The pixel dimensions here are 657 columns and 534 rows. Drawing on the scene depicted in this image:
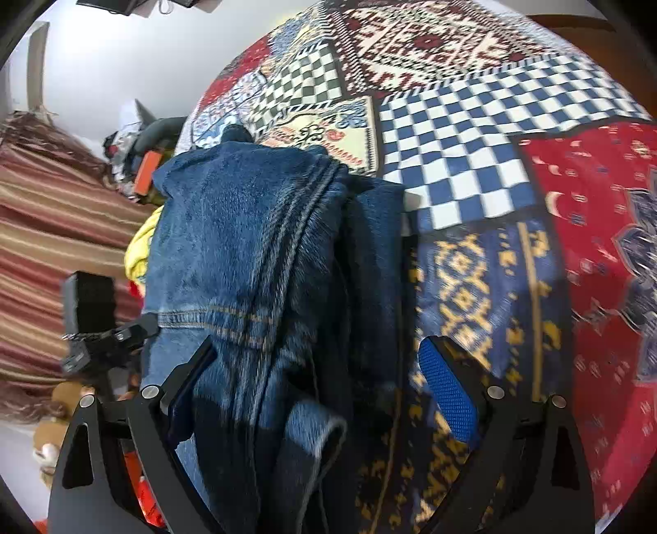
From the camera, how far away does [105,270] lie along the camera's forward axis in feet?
4.394

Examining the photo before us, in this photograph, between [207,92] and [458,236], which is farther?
[207,92]

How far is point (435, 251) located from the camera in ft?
0.407

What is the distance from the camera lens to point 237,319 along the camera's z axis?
3.70 inches

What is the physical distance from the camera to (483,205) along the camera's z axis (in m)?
0.109

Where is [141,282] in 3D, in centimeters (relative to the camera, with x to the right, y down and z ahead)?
(-48.0, 2.6, 55.5)

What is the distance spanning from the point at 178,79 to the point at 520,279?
5.667 feet

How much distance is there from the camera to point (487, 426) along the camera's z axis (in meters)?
0.052

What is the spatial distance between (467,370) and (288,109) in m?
0.289

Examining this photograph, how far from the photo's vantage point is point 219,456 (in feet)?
0.250

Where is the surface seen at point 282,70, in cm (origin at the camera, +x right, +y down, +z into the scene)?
(-5.0, -27.1, 25.6)

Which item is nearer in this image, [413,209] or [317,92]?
[413,209]

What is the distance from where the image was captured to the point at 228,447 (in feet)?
0.256

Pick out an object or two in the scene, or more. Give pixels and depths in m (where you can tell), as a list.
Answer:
- striped curtain (53,230)
- yellow garment (139,246): 0.524 m

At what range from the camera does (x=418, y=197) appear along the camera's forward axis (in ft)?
0.455

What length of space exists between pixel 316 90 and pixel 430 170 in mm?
184

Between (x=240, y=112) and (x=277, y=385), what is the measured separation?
0.494 m
